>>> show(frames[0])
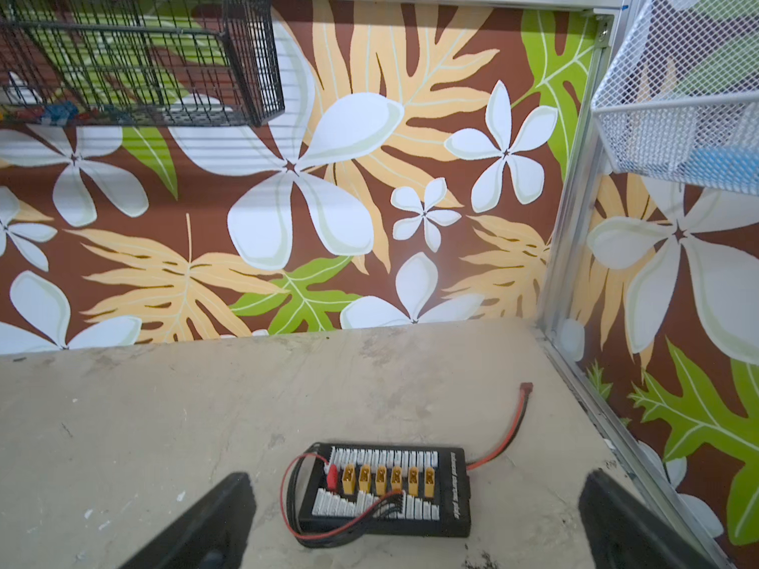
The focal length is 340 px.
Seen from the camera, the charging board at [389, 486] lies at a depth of 11.5 inches.
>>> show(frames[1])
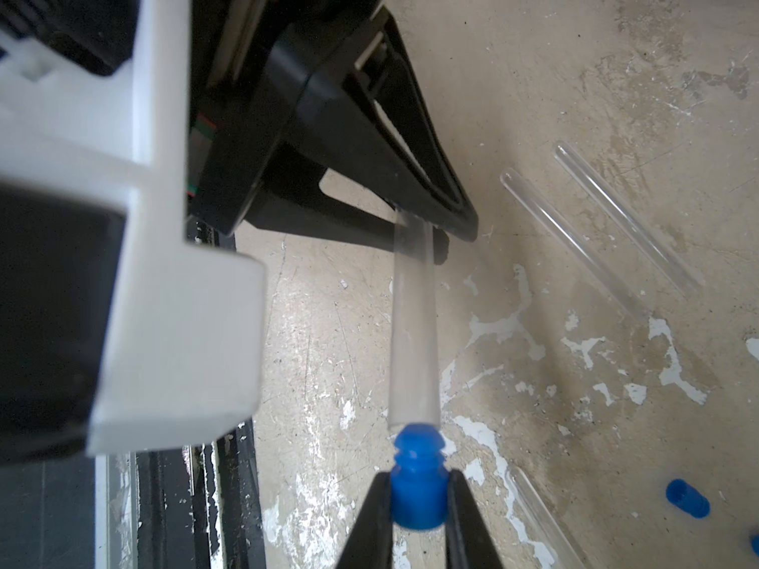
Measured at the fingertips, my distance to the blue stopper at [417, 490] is 0.5 inches.
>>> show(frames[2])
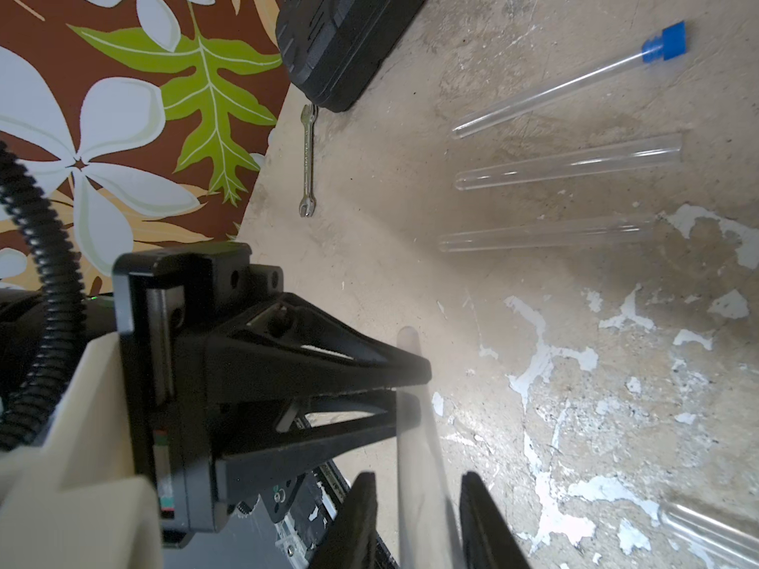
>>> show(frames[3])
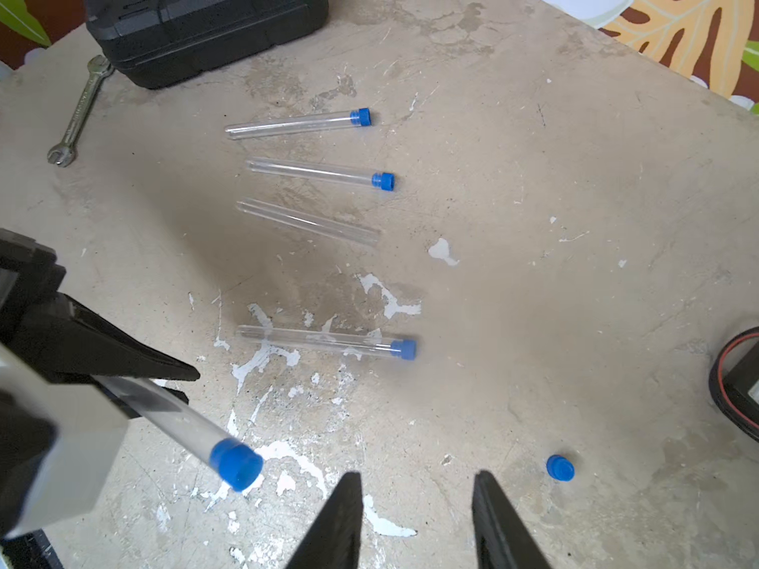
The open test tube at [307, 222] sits 11.5 inches from the gripper's fingertips.
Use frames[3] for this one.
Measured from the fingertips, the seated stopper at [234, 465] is 3.8 inches away.
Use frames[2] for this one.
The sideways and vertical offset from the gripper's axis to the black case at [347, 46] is 2.8 inches left and 5.9 inches up.
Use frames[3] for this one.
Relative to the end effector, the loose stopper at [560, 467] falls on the right.
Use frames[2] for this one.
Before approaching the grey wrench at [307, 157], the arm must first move 5.6 inches left and 1.9 inches up.
